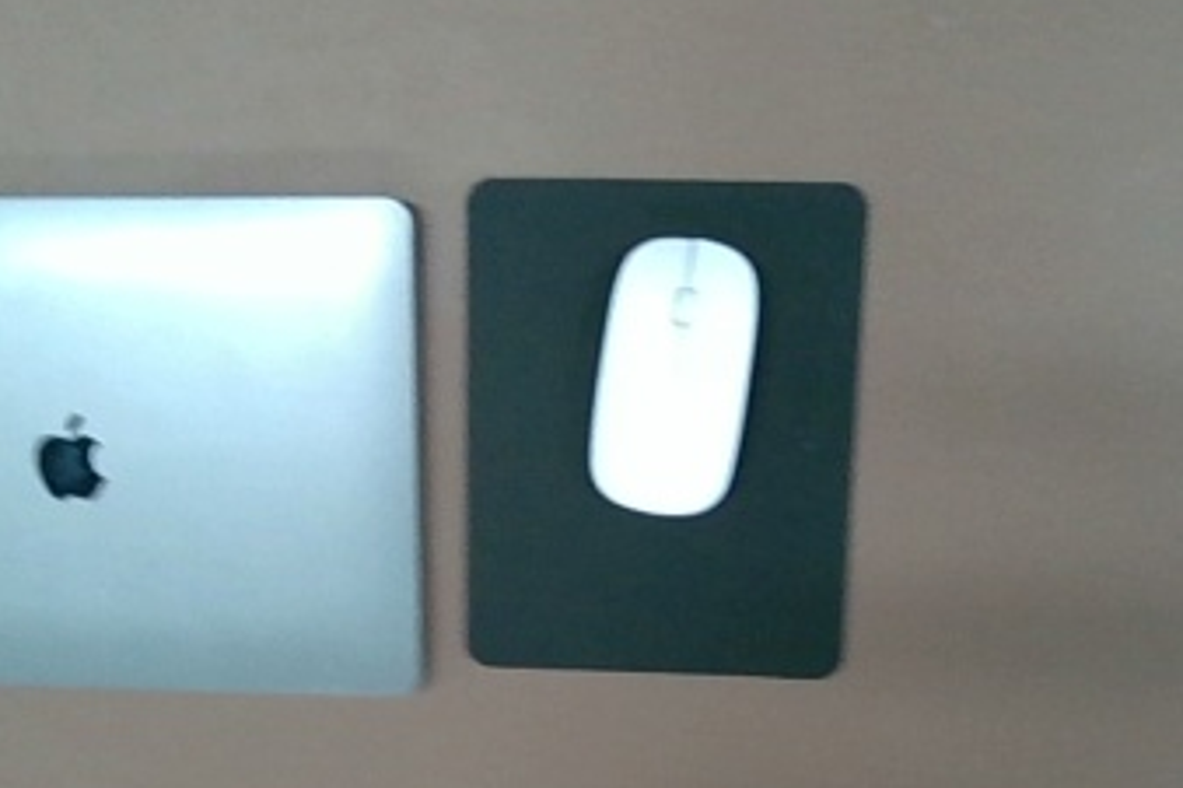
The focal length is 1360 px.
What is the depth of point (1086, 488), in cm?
56.7
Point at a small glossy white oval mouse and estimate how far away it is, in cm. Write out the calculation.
Pixel: (677, 376)
Edge pixels: (654, 512), (693, 238)
Size in pixels = √((693 - 654)² + (512 - 238)²) = 277 px
Real size ≈ 11.2 cm
Depth = focal length × real size / size in pixels = 1360 × 11.2 / 277 = 55.0 cm
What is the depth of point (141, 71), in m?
0.554
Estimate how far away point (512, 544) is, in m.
0.585
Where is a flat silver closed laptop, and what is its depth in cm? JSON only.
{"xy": [75, 439], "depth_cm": 58.0}
